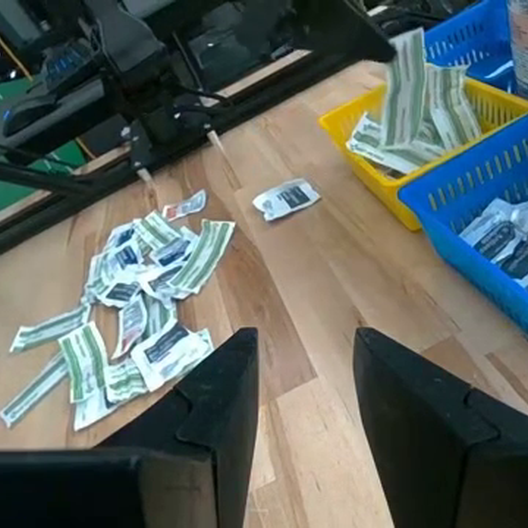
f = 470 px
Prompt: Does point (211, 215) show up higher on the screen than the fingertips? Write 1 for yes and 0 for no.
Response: 1

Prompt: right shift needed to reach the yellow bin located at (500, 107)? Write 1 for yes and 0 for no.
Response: 1

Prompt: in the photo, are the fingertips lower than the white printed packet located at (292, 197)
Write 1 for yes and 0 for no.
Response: 1

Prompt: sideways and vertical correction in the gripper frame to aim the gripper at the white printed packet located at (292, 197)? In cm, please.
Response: 1.3 right, 4.6 down

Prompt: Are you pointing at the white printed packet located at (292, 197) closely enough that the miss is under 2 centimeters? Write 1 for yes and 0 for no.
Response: 0

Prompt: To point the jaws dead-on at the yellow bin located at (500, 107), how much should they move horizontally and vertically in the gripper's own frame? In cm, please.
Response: 15.8 right, 4.1 up

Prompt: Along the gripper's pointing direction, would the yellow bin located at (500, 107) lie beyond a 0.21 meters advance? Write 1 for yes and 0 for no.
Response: 1

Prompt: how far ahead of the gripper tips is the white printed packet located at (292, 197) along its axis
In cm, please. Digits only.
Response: 35.6

